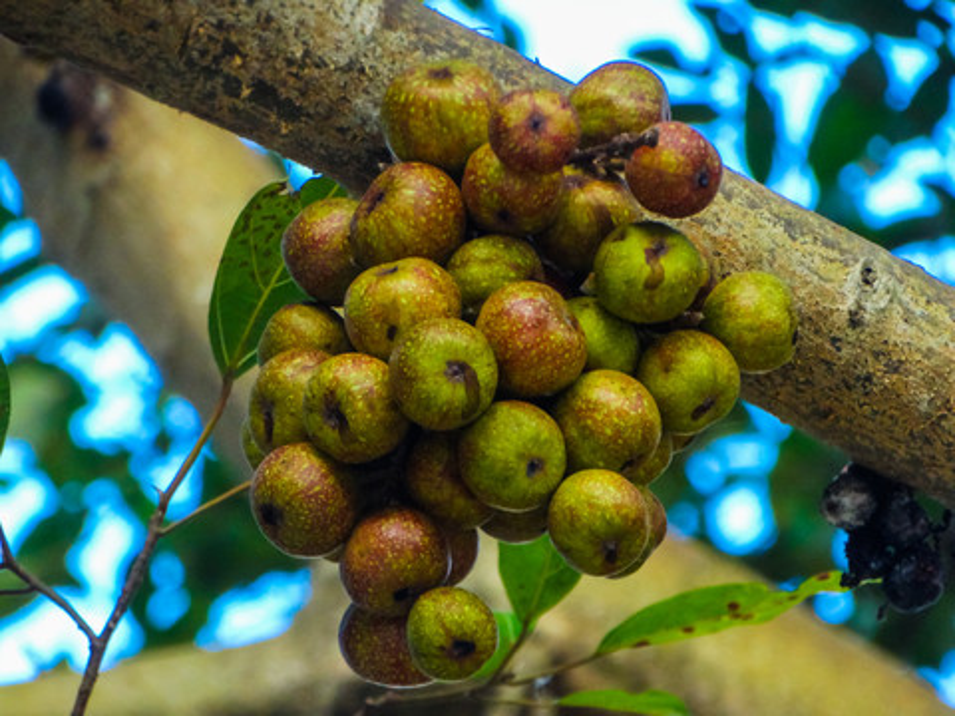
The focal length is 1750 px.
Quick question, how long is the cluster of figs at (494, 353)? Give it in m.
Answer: 0.161
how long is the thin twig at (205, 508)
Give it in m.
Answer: 0.032
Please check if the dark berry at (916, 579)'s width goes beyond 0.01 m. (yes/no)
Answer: Yes
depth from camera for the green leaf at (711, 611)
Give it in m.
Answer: 0.576
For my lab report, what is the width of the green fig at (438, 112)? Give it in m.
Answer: 0.032
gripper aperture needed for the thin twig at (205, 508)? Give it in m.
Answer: 0.002
